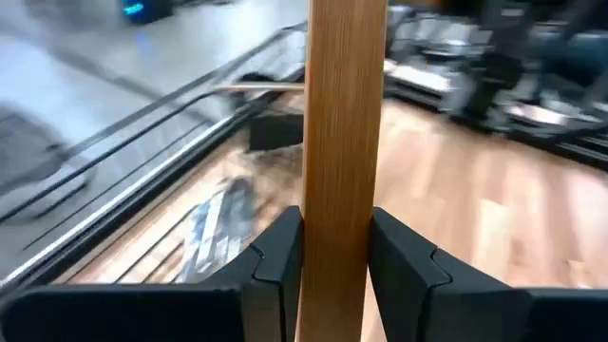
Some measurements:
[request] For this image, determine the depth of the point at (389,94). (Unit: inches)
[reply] Depth: 26.9 inches.
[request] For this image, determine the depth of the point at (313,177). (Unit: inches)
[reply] Depth: 3.6 inches.
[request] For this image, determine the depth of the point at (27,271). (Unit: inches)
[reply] Depth: 12.3 inches.
